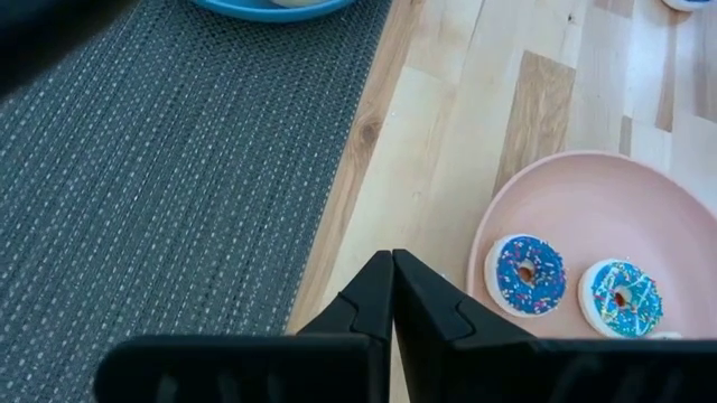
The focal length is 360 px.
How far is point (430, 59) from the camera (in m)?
0.272
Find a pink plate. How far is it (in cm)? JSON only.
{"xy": [588, 200], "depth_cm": 25.0}
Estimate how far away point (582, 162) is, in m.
0.242
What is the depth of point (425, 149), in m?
0.251
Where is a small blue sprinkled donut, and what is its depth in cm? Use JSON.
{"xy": [527, 280], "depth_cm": 21.8}
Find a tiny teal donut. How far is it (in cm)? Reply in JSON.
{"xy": [621, 301], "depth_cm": 22.3}
